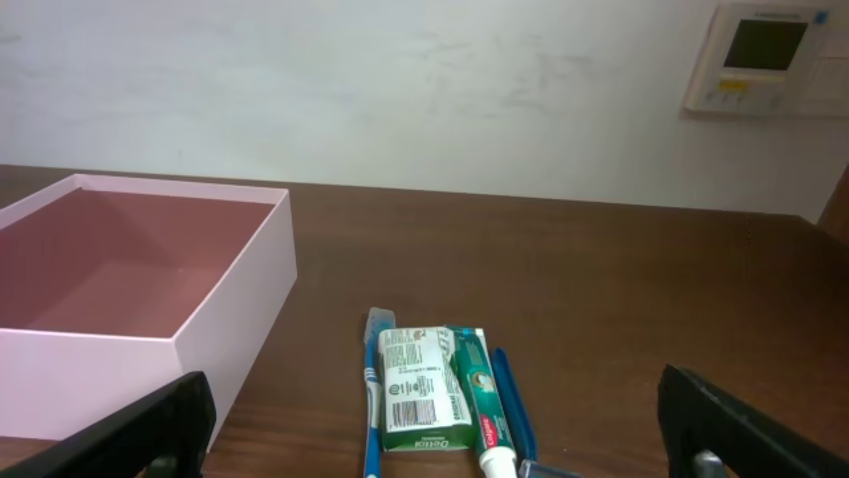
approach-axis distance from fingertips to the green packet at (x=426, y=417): 0.115 m
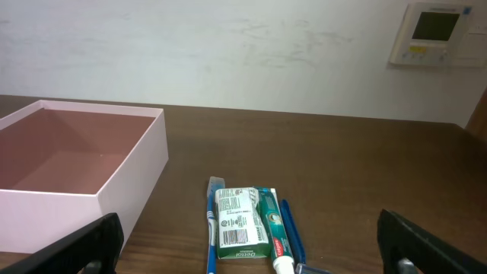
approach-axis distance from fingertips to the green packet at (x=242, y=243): 0.112 m
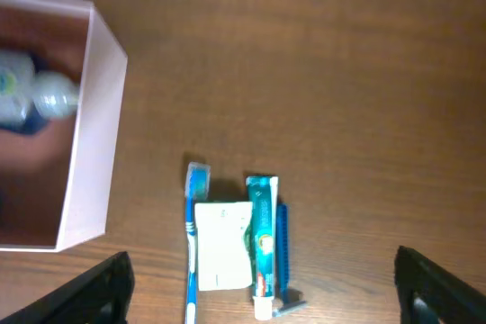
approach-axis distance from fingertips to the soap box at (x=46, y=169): 0.192 m
